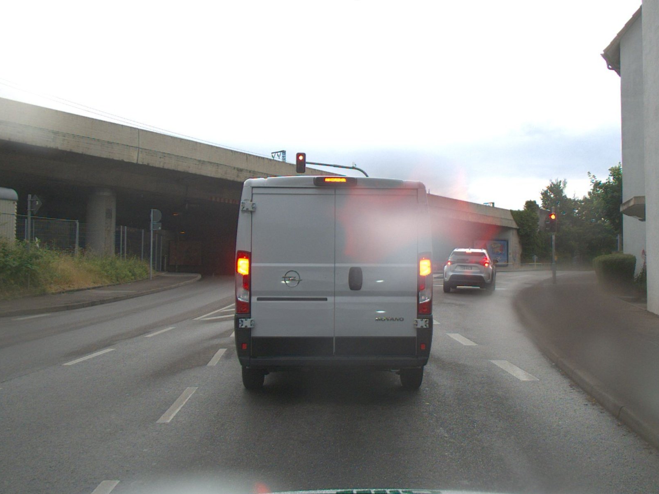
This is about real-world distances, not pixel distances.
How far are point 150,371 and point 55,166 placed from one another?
94.3ft

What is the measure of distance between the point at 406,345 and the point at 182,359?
404cm

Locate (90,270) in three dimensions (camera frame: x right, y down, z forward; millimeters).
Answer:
(-9151, 868, 25829)

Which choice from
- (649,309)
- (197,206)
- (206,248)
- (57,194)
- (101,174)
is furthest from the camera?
(206,248)

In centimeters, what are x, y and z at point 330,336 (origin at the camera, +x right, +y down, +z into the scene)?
(1, 85, 662)

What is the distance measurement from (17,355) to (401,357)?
6.37 m

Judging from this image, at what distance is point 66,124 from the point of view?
31991 mm

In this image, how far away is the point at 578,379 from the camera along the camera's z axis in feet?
26.0

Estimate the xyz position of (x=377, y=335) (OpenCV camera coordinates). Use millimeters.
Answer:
(481, 850, 6670)

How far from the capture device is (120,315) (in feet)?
52.8

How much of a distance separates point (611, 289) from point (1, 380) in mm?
18588

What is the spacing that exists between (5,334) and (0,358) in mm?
3274

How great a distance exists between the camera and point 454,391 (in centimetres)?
659

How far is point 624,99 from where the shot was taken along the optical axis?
26.3 meters

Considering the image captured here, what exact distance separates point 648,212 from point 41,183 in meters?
31.4

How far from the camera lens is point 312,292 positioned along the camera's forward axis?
668cm

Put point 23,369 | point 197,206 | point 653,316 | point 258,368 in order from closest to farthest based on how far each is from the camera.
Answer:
point 258,368 → point 23,369 → point 653,316 → point 197,206

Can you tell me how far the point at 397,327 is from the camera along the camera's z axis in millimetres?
6650

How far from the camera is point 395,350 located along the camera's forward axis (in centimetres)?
668

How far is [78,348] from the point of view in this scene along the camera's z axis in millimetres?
10632

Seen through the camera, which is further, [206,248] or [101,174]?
[206,248]

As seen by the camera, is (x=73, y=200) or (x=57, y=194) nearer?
(x=57, y=194)

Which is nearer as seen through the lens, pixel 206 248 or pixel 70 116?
pixel 70 116
